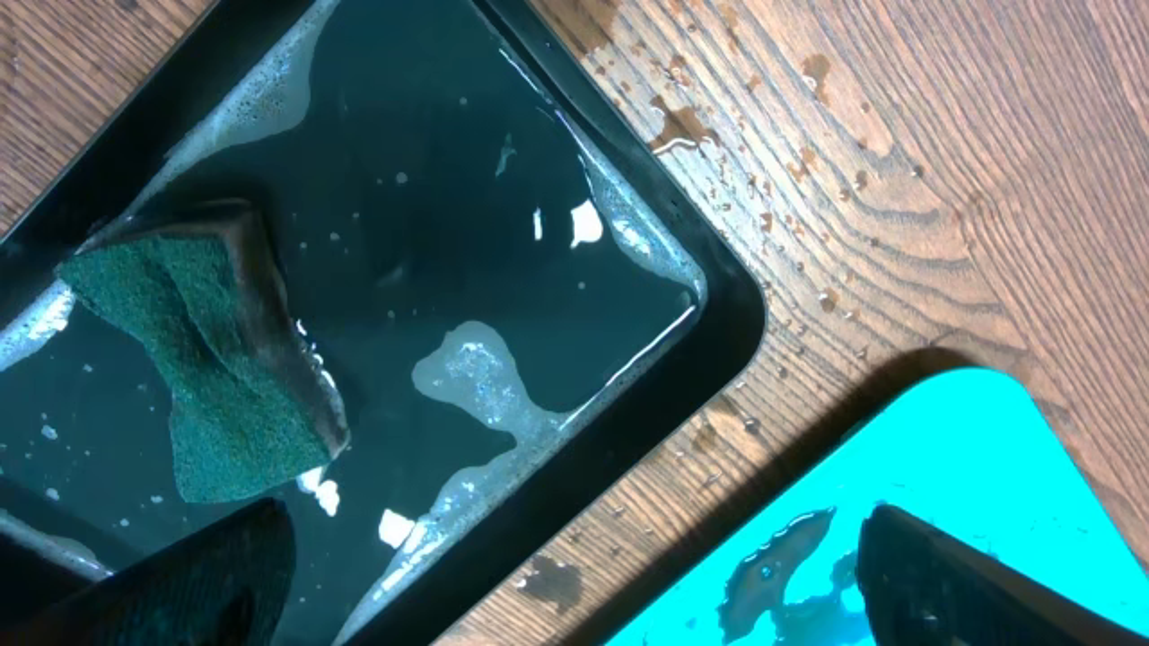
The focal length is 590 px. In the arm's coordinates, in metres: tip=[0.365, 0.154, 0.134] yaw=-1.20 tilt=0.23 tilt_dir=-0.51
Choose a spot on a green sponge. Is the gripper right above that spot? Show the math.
Green sponge: at (176, 280)
Spot straight below the gripper: (510, 307)
Error right in the image ≈ -0.101 m
Error up in the image ≈ 0.020 m
Image right, in the arm's axes = (cos(yaw), sin(yaw)) = (cos(-1.20), sin(-1.20)) = (0.362, -0.932)
Image up, in the arm's axes = (-sin(yaw), cos(yaw)) = (0.932, 0.362)
Move = error right * image right + error up * image up = -0.101 * (0.362, -0.932) + 0.020 * (0.932, 0.362) = (-0.018, 0.101) m
Target = tip + move = (0.365, 0.154) + (-0.018, 0.101) = (0.347, 0.255) m
Length of the move = sqrt((-0.018)^2 + 0.101^2) = 0.103 m
Lined up (within 0.02 m)? 0.103 >= 0.02, so no
